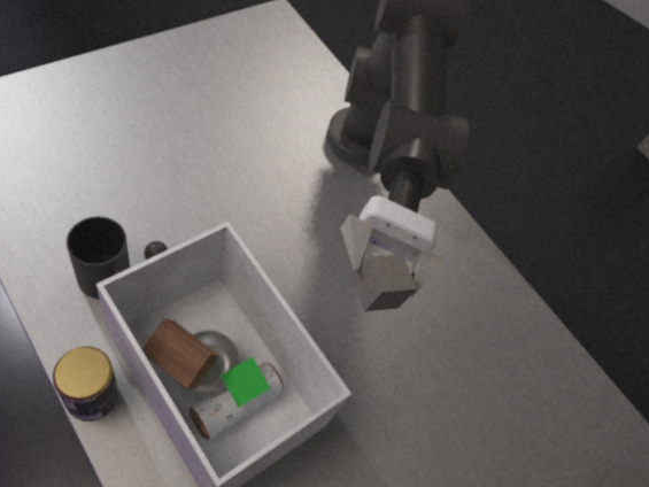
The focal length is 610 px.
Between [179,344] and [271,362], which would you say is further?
[271,362]

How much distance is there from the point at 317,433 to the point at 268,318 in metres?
0.191

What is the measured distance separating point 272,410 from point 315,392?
0.088 m

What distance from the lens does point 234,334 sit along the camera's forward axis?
0.975 meters

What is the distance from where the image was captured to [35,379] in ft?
5.059

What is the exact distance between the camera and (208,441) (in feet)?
2.905

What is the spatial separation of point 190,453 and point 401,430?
13.61 inches

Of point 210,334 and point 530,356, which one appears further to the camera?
point 530,356

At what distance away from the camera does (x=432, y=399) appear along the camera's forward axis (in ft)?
3.256

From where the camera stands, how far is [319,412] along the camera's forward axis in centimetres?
77.0

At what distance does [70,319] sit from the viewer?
0.937 meters

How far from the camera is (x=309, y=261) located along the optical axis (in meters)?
1.075

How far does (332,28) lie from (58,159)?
63.90 inches

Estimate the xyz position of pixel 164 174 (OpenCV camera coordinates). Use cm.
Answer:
(-28.9, -12.6, 110.5)

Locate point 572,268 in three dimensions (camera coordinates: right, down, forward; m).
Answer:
(0.839, 0.084, 2.075)

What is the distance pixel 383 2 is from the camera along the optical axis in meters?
0.839

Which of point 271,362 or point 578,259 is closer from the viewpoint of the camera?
point 271,362
